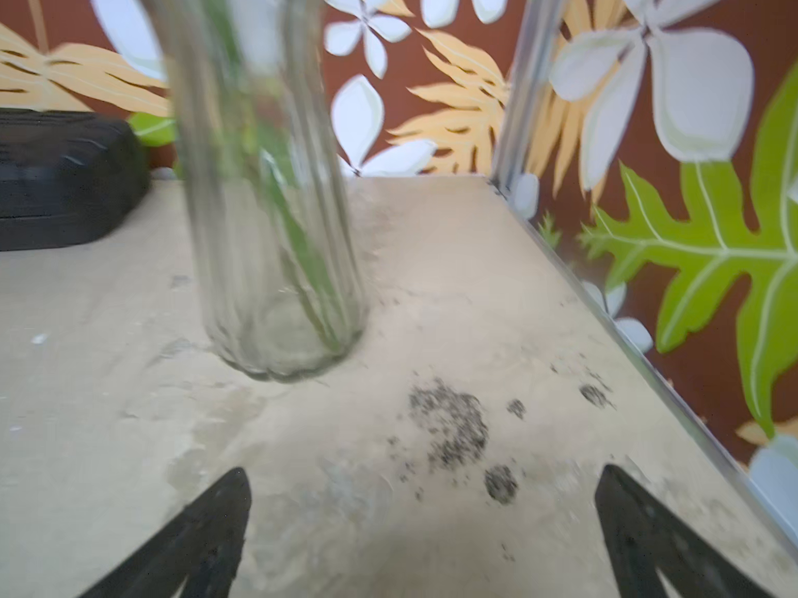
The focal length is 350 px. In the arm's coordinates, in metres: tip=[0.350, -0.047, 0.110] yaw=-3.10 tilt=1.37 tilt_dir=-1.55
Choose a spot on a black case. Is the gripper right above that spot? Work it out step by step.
Black case: at (35, 179)
Going straight down, the gripper lands at: (402, 593)
Gap right in the picture ≈ -0.288 m
Gap up in the picture ≈ 0.204 m
Picture right, in the arm's axes = (cos(yaw), sin(yaw)) = (cos(-3.10), sin(-3.10)) = (-0.999, -0.042)
Picture up, in the arm's axes = (-sin(yaw), cos(yaw)) = (0.042, -0.999)
Move = gap right · picture right + gap up · picture up = -0.288 · (-0.999, -0.042) + 0.204 · (0.042, -0.999) = (0.296, -0.192) m
Target = tip + move = (0.350, -0.047) + (0.296, -0.192) = (0.646, -0.239) m
Distance to move = √(0.296² + (-0.192)²) = 0.353 m
Lined up (within 0.02 m)? 0.353 ≥ 0.02, so no
